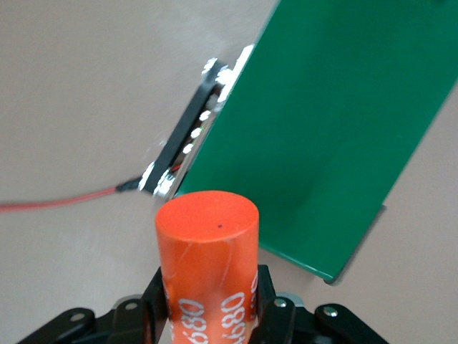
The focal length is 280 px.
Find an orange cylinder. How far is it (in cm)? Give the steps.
Pixel: (207, 229)
Endpoints: (161, 267), (257, 267)
Size in the image = 257 - 161 = 96 px
Actual size: about 4.1 cm
Distance from the camera = focal length * actual size / size in the image = 280 * 4.1 / 96 = 12.0 cm
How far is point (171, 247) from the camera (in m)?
0.109
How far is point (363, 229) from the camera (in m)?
0.221
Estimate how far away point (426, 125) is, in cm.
21.0
